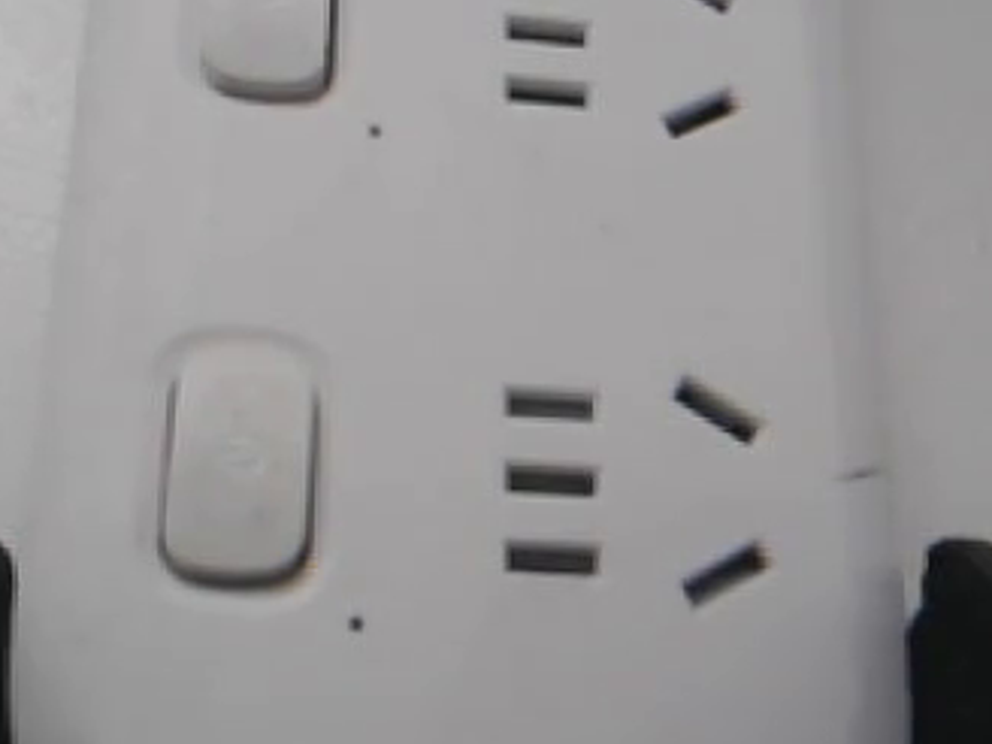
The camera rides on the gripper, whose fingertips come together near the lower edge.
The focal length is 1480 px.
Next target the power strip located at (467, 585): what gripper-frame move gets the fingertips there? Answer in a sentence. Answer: The gripper-frame move from the fingertips to the power strip located at (467, 585) is 0.1cm to the left, 1.1cm up and 0.1cm forward.
